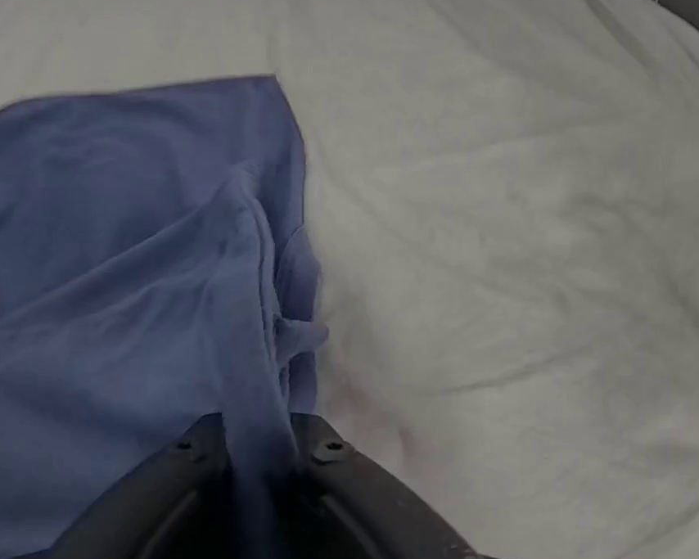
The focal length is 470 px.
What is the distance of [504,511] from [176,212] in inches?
8.82

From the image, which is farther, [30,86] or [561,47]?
[561,47]

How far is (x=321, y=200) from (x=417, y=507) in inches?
8.85

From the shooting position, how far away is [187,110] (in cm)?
30.6

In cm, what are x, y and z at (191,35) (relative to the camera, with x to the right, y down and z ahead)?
(-16.1, -25.6, 42.2)

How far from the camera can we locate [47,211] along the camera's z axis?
0.777ft

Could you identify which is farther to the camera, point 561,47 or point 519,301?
point 561,47

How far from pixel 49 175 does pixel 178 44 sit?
231 mm

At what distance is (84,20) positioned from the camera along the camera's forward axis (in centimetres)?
46.6

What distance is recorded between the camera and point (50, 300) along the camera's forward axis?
0.203m

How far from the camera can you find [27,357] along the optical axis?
7.38 inches

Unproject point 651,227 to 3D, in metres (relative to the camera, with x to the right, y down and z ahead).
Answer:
(0.213, -0.029, 0.284)

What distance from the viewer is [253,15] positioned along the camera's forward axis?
0.451 m

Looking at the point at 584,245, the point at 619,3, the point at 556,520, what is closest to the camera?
the point at 556,520

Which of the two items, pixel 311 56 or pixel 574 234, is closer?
pixel 574 234

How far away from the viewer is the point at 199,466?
0.280 feet

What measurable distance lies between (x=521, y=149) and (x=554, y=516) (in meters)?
0.243

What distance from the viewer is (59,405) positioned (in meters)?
0.180

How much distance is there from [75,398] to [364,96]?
0.969 ft

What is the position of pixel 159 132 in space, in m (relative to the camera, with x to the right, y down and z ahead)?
(-0.128, -0.099, 0.285)

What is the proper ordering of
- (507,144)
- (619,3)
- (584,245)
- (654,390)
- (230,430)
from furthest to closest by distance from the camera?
(619,3) → (507,144) → (584,245) → (654,390) → (230,430)

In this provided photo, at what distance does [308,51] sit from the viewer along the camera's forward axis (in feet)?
1.293
